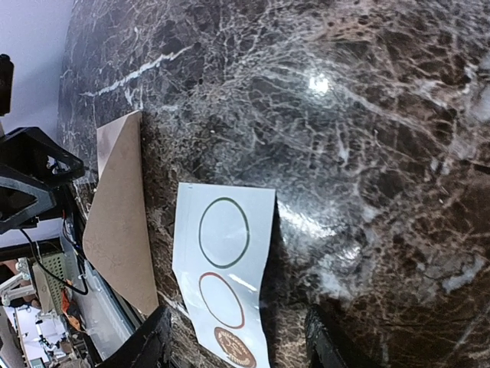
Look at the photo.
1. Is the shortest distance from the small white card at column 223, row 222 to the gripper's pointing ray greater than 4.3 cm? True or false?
False
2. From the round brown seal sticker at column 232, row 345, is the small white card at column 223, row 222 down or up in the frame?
Up
